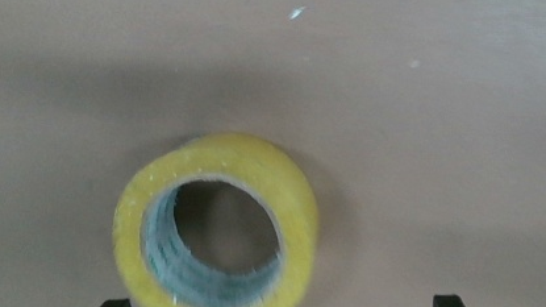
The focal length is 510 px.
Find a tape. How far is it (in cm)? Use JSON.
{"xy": [201, 302], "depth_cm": 27.5}
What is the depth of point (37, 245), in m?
0.32
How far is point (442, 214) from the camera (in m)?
0.30
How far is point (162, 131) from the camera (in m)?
0.30
